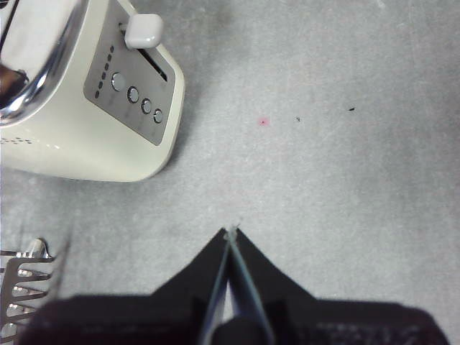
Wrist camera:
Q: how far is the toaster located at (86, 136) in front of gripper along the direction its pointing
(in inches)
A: 4.7 in
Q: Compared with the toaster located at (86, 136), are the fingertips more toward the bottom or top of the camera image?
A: Bottom
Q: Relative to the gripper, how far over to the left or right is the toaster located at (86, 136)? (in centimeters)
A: Left: 11.0 cm
